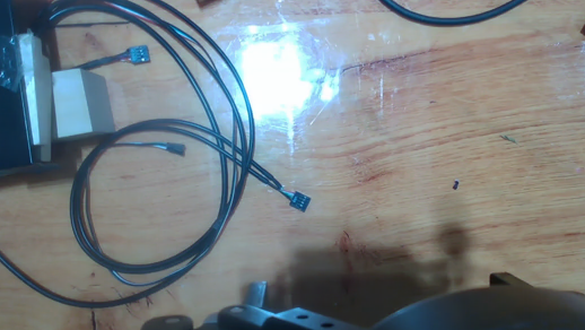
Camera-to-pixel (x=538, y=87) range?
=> Approx. 42.2 centimeters.
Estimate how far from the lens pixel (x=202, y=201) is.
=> Approx. 42.4 centimeters.
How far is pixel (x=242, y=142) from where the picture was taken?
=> Approx. 41.2 centimeters.
